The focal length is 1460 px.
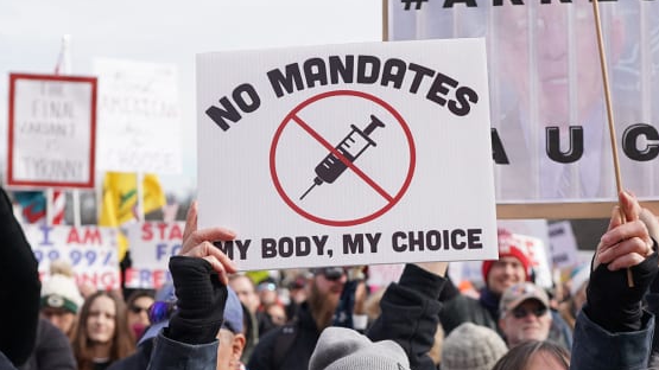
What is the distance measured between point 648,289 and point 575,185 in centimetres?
74

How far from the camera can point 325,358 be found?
13.5ft

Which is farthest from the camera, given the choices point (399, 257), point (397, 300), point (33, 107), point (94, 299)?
point (33, 107)

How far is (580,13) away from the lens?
171 inches

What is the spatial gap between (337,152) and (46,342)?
373 centimetres

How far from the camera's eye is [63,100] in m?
12.8

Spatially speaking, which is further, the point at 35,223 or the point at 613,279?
the point at 35,223

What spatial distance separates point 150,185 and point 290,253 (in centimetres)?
1470

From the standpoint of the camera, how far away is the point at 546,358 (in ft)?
15.0

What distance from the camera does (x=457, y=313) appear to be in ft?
28.3

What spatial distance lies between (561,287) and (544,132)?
11.0 m

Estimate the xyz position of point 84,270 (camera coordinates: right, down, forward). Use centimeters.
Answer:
(-245, 87, 1464)

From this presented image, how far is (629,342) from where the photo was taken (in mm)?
3142

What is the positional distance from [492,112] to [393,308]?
2.37ft

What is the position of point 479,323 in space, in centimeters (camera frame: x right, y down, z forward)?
(92, 85, 888)

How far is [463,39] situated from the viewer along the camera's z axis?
12.9 feet

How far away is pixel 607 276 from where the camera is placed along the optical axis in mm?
3155

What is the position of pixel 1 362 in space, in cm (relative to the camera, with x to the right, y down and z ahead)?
(-64, 35, 287)

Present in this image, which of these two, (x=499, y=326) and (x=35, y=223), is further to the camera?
(x=35, y=223)

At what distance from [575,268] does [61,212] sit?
595 centimetres

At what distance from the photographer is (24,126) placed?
12.6m

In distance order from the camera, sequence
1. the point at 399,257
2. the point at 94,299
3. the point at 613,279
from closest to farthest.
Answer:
the point at 613,279, the point at 399,257, the point at 94,299

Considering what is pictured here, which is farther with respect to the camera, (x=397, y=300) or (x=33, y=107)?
(x=33, y=107)
